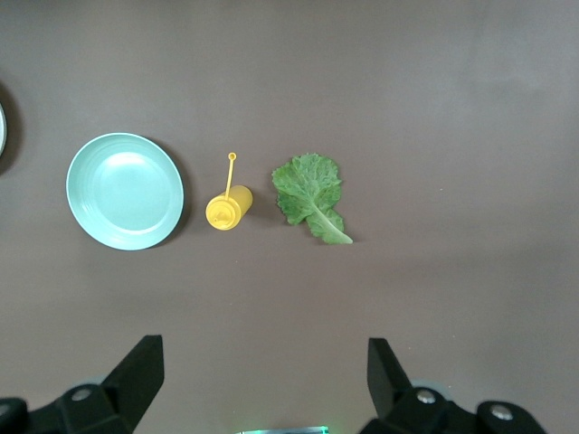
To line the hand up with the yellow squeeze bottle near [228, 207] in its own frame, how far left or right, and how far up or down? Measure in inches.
left: 2.7 inches / up: 1.5 inches

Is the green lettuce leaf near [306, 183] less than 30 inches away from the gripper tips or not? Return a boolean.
true

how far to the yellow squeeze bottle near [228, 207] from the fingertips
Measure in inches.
roughly 12.4 inches

